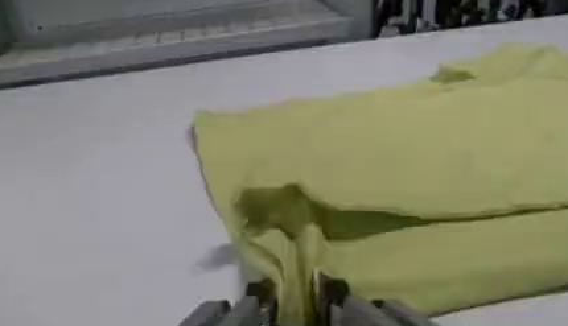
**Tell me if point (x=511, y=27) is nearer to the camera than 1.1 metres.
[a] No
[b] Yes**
[b]

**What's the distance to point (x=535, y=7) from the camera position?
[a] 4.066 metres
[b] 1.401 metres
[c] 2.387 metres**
[b]

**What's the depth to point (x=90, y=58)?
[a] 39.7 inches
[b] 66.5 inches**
[a]

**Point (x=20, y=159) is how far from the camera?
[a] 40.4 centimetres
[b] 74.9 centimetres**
[a]

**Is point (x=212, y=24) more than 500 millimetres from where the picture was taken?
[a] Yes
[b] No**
[a]

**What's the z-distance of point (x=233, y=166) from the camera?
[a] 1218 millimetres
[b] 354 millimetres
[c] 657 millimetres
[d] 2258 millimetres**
[b]

